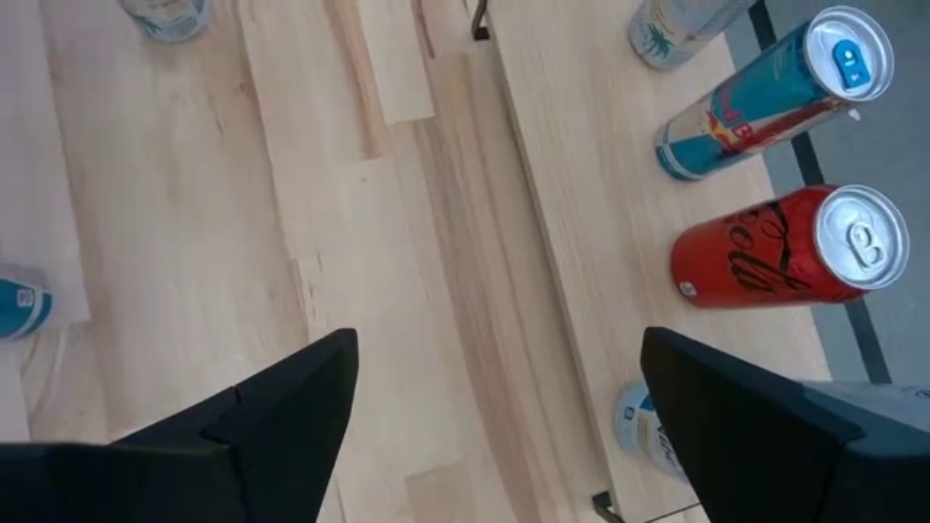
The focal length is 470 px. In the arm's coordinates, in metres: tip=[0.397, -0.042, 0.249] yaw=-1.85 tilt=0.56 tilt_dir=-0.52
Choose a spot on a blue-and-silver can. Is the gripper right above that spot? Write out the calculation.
Blue-and-silver can: pixel (23, 291)
Going straight down, the gripper lands at: (424, 349)
Error right in the picture ≈ -0.256 m
Error up in the picture ≈ 0.035 m
Picture right, in the arm's axes = (cos(yaw), sin(yaw)) = (cos(-1.85), sin(-1.85)) = (-0.276, -0.961)
Picture up, in the arm's axes = (-sin(yaw), cos(yaw)) = (0.961, -0.276)
Move = error right · picture right + error up · picture up = -0.256 · (-0.276, -0.961) + 0.035 · (0.961, -0.276) = (0.104, 0.236) m
New position = tip + move = (0.397, -0.042) + (0.104, 0.236) = (0.501, 0.194) m
Length of the move = √(0.104² + 0.236²) = 0.258 m
Lined up (within 0.02 m)? 0.258 ≥ 0.02, so no
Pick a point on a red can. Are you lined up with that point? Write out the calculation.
Red can: pixel (811, 247)
Going straight down, the gripper lands at: (424, 349)
Error right in the picture ≈ 0.182 m
Error up in the picture ≈ 0.050 m
Picture right, in the arm's axes = (cos(yaw), sin(yaw)) = (cos(-1.85), sin(-1.85)) = (-0.276, -0.961)
Picture up, in the arm's axes = (-sin(yaw), cos(yaw)) = (0.961, -0.276)
Move = error right · picture right + error up · picture up = 0.182 · (-0.276, -0.961) + 0.050 · (0.961, -0.276) = (-0.002, -0.189) m
New position = tip + move = (0.397, -0.042) + (-0.002, -0.189) = (0.395, -0.231) m
Length of the move = √((-0.002)² + (-0.189)²) = 0.189 m
Lined up (within 0.02 m)? 0.189 ≥ 0.02, so no
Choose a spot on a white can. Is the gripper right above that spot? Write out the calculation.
White can: pixel (169, 21)
Going straight down, the gripper lands at: (424, 349)
Error right in the picture ≈ -0.191 m
Error up in the picture ≈ 0.231 m
Picture right, in the arm's axes = (cos(yaw), sin(yaw)) = (cos(-1.85), sin(-1.85)) = (-0.276, -0.961)
Picture up, in the arm's axes = (-sin(yaw), cos(yaw)) = (0.961, -0.276)
Move = error right · picture right + error up · picture up = -0.191 · (-0.276, -0.961) + 0.231 · (0.961, -0.276) = (0.275, 0.120) m
New position = tip + move = (0.397, -0.042) + (0.275, 0.120) = (0.672, 0.078) m
Length of the move = √(0.275² + 0.120²) = 0.300 m
Lined up (within 0.02 m)? 0.300 ≥ 0.02, so no
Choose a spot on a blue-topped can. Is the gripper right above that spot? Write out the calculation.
Blue-topped can: pixel (821, 73)
Going straight down, the gripper lands at: (424, 349)
Error right in the picture ≈ 0.185 m
Error up in the picture ≈ 0.137 m
Picture right, in the arm's axes = (cos(yaw), sin(yaw)) = (cos(-1.85), sin(-1.85)) = (-0.276, -0.961)
Picture up, in the arm's axes = (-sin(yaw), cos(yaw)) = (0.961, -0.276)
Move = error right · picture right + error up · picture up = 0.185 · (-0.276, -0.961) + 0.137 · (0.961, -0.276) = (0.081, -0.216) m
New position = tip + move = (0.397, -0.042) + (0.081, -0.216) = (0.478, -0.258) m
Length of the move = √(0.081² + (-0.216)²) = 0.231 m
Lined up (within 0.02 m)? 0.231 ≥ 0.02, so no
